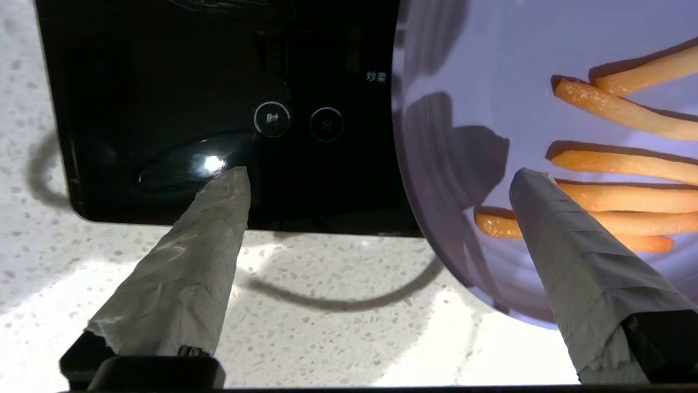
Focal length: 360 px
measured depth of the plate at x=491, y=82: 5.2 inches
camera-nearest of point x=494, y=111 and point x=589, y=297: Point x=589, y=297
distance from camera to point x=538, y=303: 5.6 inches
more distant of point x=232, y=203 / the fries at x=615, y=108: The fries at x=615, y=108
